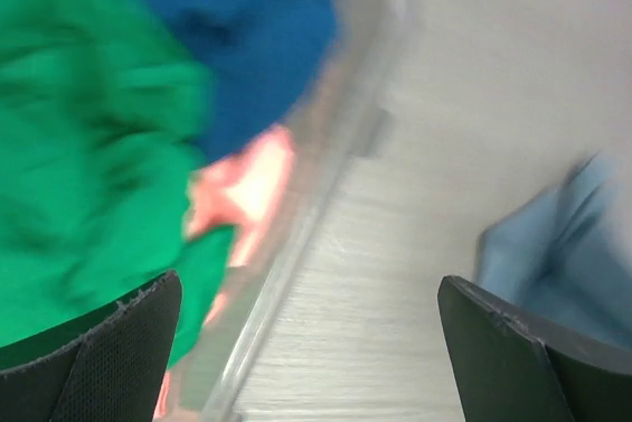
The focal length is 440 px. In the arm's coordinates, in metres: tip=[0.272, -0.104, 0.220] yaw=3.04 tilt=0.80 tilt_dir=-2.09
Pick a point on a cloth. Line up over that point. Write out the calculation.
Cloth: pixel (253, 19)
Where the gripper would land: (221, 218)
Error right in the picture: about 0.016 m
Error up in the picture: about 0.122 m
Picture right, in the arm's axes = (cos(yaw), sin(yaw)) = (cos(3.04), sin(3.04)) = (-0.995, 0.101)
Picture up, in the arm's axes = (-sin(yaw), cos(yaw)) = (-0.101, -0.995)
Move = error right * picture right + error up * picture up = 0.016 * (-0.995, 0.101) + 0.122 * (-0.101, -0.995) = (-0.028, -0.120) m
Goal = tip + move = (0.272, -0.104) + (-0.028, -0.120) = (0.244, -0.224) m
Distance to move = sqrt((-0.028)^2 + (-0.120)^2) = 0.123 m
Lined up before the move (within 0.02 m)? 0.123 >= 0.02, so no
